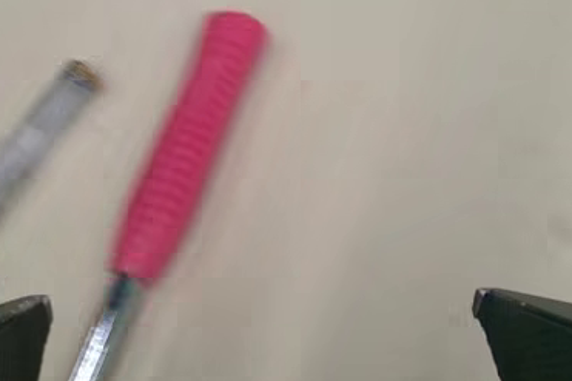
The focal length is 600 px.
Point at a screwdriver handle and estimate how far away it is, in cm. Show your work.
Position in the image: (168, 190)
Opposite edges: (160, 134), (214, 157)
Apparent size = sqrt((214 - 160)**2 + (157 - 134)**2) = 59 px
True size ~ 1.9 cm
Depth = focal length * true size / apparent size = 600 * 1.9 / 59 = 19.3 cm
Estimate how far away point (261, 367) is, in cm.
17.1
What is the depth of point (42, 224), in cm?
20.1
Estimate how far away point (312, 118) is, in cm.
20.0
